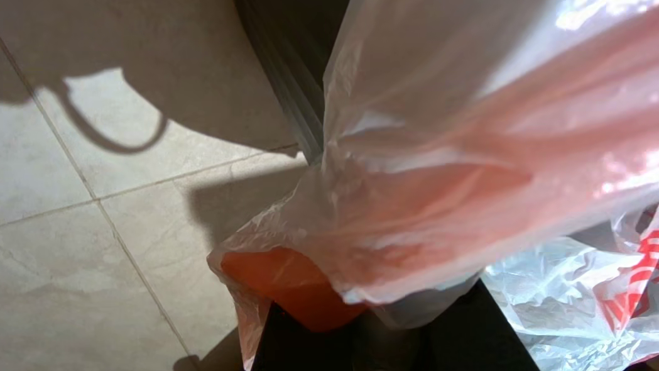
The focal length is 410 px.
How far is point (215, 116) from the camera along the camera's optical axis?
34.3 centimetres

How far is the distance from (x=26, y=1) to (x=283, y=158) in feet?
0.712

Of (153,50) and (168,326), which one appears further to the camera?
(168,326)

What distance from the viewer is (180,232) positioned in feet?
1.275

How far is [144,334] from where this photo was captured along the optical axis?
0.440 metres

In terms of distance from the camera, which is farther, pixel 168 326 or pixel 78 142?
pixel 168 326

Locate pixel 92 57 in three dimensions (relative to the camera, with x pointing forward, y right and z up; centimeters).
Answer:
(28.3, -16.4, 8.8)

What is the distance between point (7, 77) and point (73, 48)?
46mm

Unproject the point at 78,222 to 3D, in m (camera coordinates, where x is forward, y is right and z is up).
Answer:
(0.344, -0.215, -0.032)

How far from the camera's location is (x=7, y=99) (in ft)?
0.905

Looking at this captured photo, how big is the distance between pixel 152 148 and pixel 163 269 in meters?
0.136

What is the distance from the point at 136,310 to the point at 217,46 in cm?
28.3

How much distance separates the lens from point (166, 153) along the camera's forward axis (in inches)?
13.45

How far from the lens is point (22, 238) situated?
1.089 ft

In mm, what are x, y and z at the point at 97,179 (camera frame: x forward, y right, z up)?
(330, -190, 5)

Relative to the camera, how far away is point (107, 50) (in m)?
0.285

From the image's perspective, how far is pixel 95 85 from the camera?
0.964 ft

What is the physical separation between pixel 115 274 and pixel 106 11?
238 mm

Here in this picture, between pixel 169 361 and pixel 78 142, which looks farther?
pixel 169 361

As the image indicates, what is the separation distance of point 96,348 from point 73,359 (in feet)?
0.092

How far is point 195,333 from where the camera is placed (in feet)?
1.528
